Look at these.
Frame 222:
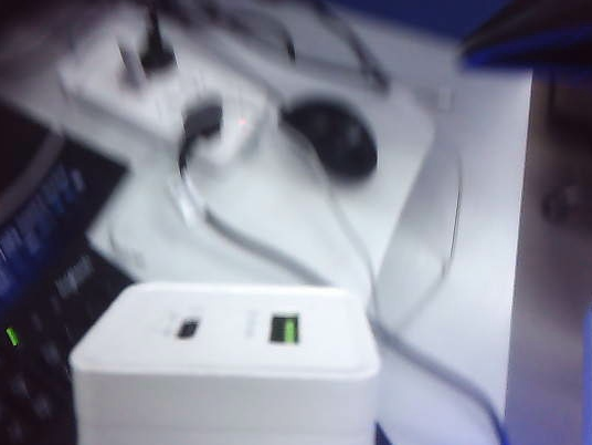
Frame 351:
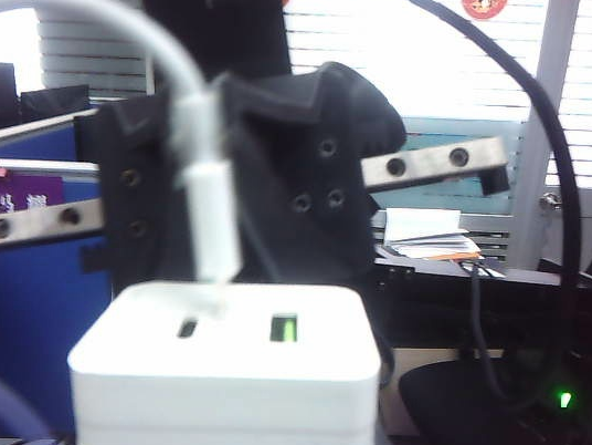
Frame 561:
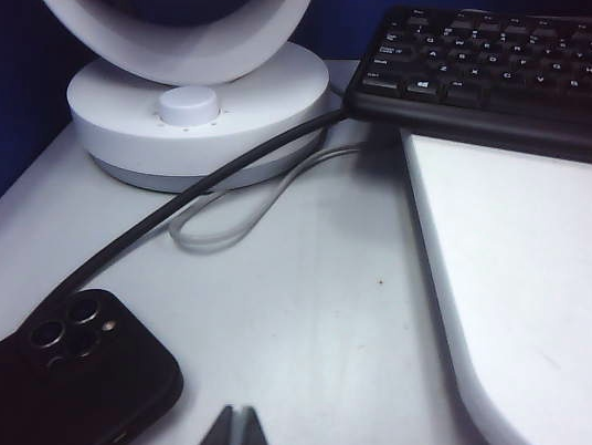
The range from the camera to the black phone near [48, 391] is 19 cm.
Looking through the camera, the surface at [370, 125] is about 41 cm away.
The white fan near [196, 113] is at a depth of 32 cm.
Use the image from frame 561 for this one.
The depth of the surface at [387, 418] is 21 cm.
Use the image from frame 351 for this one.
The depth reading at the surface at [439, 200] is 208 cm.
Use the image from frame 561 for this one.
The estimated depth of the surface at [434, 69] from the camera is 31 cm.
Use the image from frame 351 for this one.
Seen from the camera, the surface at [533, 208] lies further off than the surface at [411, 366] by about 34 cm.
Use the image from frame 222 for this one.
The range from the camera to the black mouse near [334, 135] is 46 cm.
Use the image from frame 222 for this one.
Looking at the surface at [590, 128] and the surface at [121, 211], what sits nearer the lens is the surface at [121, 211].
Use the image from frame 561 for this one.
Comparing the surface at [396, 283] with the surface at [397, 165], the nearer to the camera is the surface at [396, 283].
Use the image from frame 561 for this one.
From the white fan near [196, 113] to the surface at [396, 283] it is 17 cm.
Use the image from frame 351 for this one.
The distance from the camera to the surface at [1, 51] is 180 cm.
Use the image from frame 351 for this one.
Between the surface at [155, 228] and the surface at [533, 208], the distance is 217 cm.
